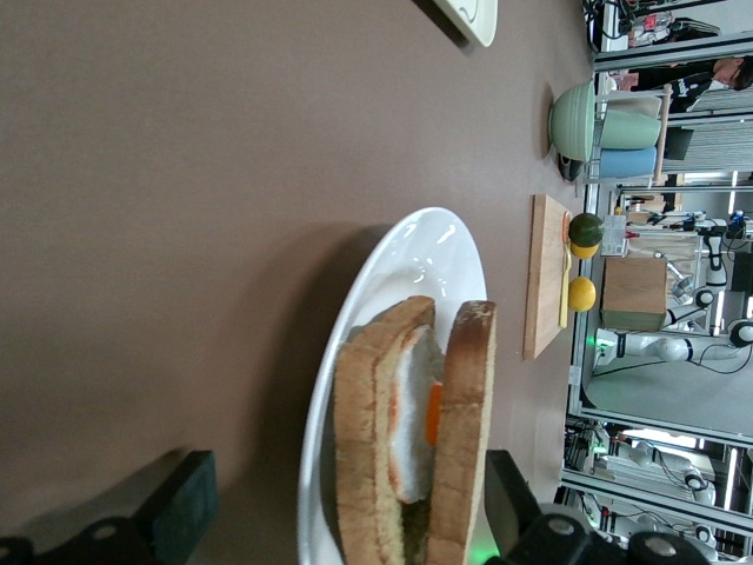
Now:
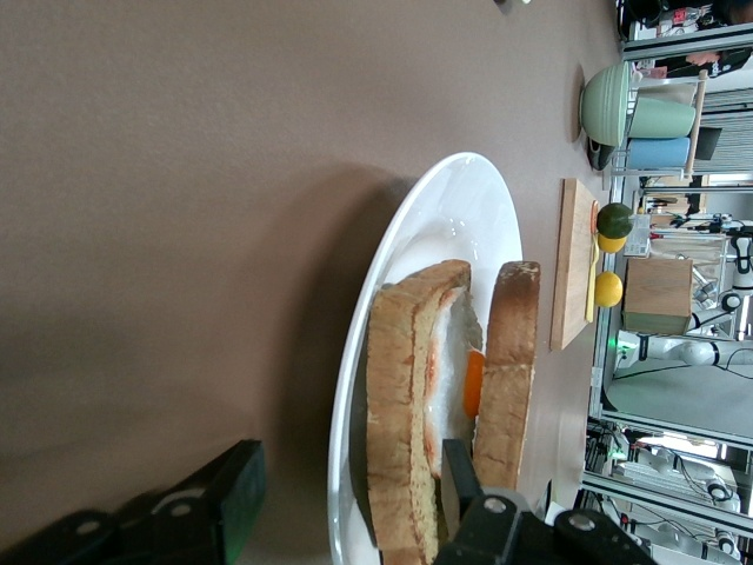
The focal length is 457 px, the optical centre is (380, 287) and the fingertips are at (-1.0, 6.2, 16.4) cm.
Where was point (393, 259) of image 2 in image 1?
[362, 303]
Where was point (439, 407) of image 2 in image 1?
[402, 441]
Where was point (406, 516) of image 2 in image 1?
[372, 541]
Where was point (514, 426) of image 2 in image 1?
[467, 459]
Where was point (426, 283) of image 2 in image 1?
[389, 329]
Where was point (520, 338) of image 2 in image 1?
[471, 381]
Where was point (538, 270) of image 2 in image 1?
[491, 313]
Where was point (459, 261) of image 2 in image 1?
[424, 298]
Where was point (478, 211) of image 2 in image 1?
[441, 251]
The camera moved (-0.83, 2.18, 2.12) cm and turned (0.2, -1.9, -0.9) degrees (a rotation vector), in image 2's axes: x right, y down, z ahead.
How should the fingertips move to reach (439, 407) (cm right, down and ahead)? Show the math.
Match in image 1: (402, 441)
Lens distortion: small
Corrected for the turn = (402, 441) rotated by (-0.2, 1.9, 0.9) degrees = (415, 444)
Shift in y = 444 - 407 = 37 px
Pixels from centre = 444 - 287 = 157 px
Depth = (focal length · move down - pixels from centre · move ahead) / shift = (457 · 2.18 - 157 · 2.12) / 37 = (996.26 - 332.84) / 37 = 663.42 / 37 = 17.9 cm
Right of the camera = (x - centre x) · depth / focal length = (439 - 380) · 17.9 / 457 = 2.3 cm
Down from the camera = (y - centre y) · depth / focal length = (407 - 287) · 17.9 / 457 = 4.7 cm
Offset = (right, down, depth) - fingertips = (2.3, 4.7, 17.9) - (-1.0, 6.2, 16.4) = (3.3, -1.5, 1.5) cm
Between the fingers? no
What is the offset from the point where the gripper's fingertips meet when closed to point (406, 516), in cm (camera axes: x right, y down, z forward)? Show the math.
Match in image 1: (372, 541)
Lens distortion: small
Corrected for the turn = (372, 541) rotated by (-0.2, 1.9, 0.9) degrees = (383, 543)
Shift in y = 543 - 516 = 27 px
Pixels from centre = 543 - 287 = 256 px
Depth = (focal length · move down - pixels from centre · move ahead) / shift = (457 · 2.18 - 256 · 2.12) / 27 = (996.26 - 542.72) / 27 = 453.54 / 27 = 16.8 cm
Right of the camera = (x - centre x) · depth / focal length = (406 - 380) · 16.8 / 457 = 1.0 cm
Down from the camera = (y - centre y) · depth / focal length = (516 - 287) · 16.8 / 457 = 8.4 cm
Offset = (right, down, depth) - fingertips = (1.0, 8.4, 16.8) - (-1.0, 6.2, 16.4) = (2.0, 2.2, 0.4) cm
Between the fingers? no
